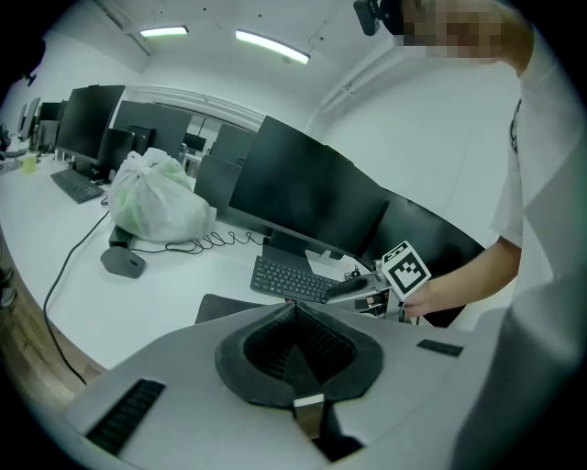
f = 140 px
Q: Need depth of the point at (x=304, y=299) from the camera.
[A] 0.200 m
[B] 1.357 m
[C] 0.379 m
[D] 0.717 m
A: C
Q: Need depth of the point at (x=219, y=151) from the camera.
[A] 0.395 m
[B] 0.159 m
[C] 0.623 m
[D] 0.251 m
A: C
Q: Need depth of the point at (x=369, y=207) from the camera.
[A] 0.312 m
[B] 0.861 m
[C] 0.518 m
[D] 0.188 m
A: C
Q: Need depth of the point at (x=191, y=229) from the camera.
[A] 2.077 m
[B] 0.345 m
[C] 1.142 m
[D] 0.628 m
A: B
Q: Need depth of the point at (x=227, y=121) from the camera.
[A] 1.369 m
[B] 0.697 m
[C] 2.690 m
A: C
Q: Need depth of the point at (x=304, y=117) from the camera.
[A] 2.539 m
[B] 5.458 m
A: A
